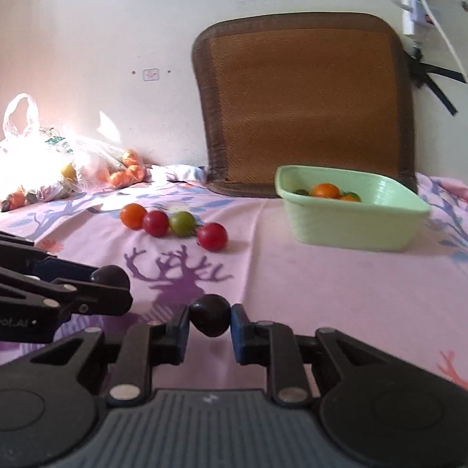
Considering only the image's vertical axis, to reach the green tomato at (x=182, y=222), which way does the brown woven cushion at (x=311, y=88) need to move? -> down
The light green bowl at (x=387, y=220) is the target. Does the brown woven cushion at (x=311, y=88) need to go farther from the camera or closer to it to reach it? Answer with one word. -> closer
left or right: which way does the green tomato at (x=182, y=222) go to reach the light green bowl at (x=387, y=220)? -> right
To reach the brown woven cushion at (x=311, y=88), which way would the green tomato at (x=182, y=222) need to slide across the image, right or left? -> right
